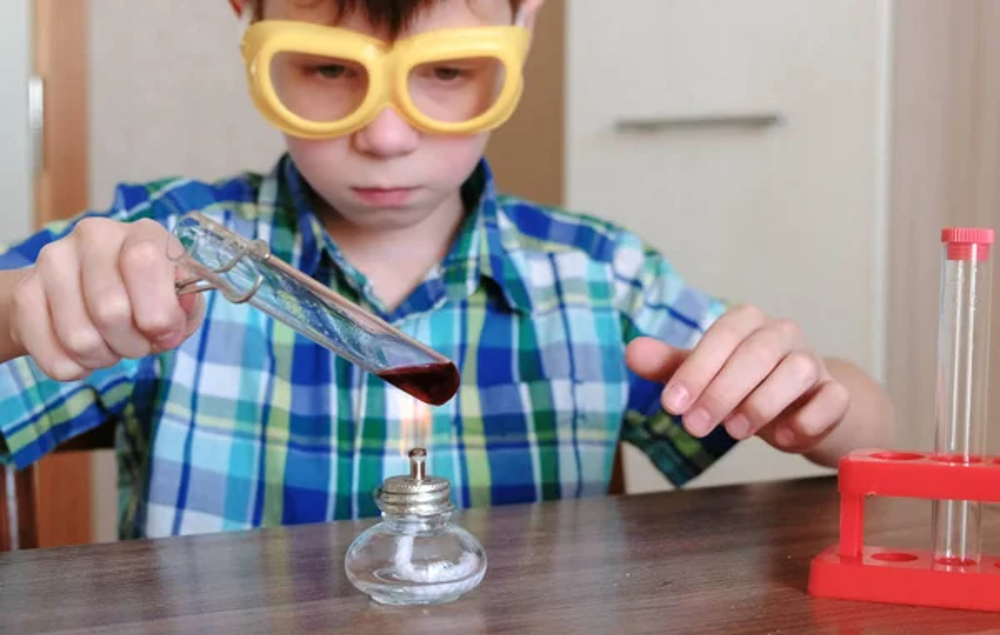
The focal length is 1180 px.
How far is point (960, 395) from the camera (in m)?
0.633
